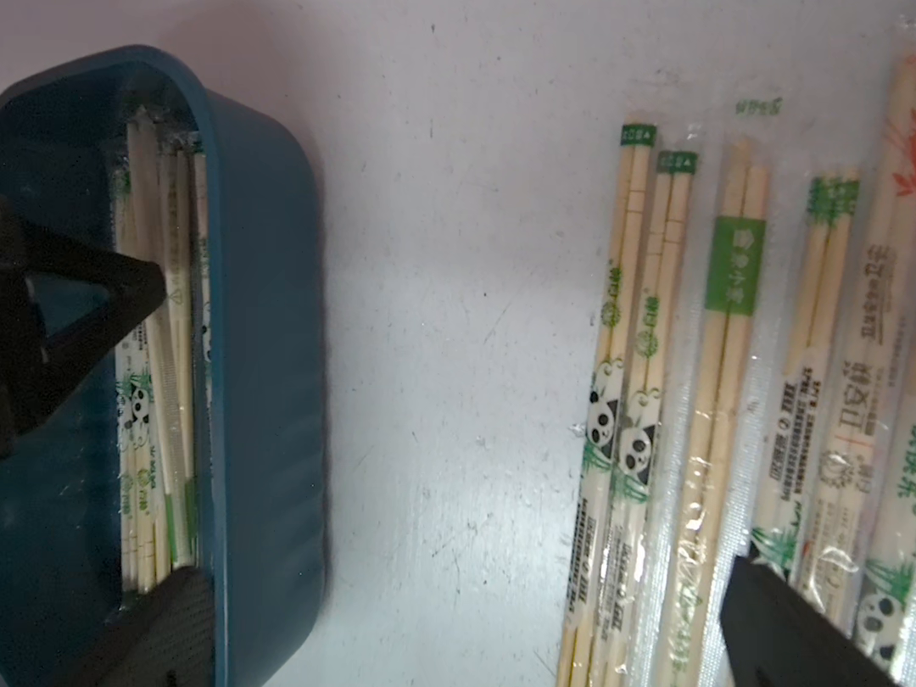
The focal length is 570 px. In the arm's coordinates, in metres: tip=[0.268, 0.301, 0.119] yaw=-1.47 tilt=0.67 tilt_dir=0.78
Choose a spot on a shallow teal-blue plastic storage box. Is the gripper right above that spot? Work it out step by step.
Shallow teal-blue plastic storage box: at (47, 589)
Spot straight below the gripper: (622, 451)
Error right in the picture ≈ -0.269 m
Error up in the picture ≈ -0.086 m
Picture right, in the arm's axes = (cos(yaw), sin(yaw)) = (cos(-1.47), sin(-1.47)) = (0.101, -0.995)
Picture up, in the arm's axes = (-sin(yaw), cos(yaw)) = (0.995, 0.101)
Move = error right × picture right + error up × picture up = -0.269 × (0.101, -0.995) + (-0.086) × (0.995, 0.101) = (-0.113, 0.259) m
New position = tip + move = (0.268, 0.301) + (-0.113, 0.259) = (0.155, 0.560) m
Distance to move = √((-0.113)² + 0.259²) = 0.283 m
Lined up (within 0.02 m)? 0.283 ≥ 0.02, so no
